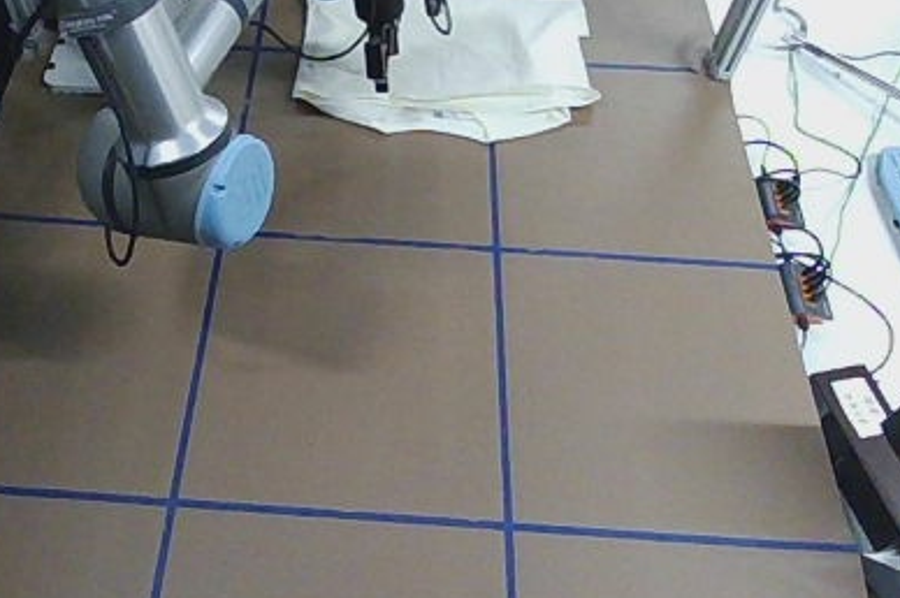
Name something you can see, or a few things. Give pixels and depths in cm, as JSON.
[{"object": "black power adapter box", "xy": [887, 504], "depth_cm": 106.7}]
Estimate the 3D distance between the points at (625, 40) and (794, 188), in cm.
37.6
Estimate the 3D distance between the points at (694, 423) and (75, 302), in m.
0.832
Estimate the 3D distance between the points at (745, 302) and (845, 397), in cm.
17.3
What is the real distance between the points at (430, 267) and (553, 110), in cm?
37.0
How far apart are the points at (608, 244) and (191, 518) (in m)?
0.692
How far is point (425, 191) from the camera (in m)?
1.296
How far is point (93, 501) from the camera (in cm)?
102.1
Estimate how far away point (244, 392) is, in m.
1.102
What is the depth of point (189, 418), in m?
1.083
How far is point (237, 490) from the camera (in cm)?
102.9
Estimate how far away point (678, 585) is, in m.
0.966
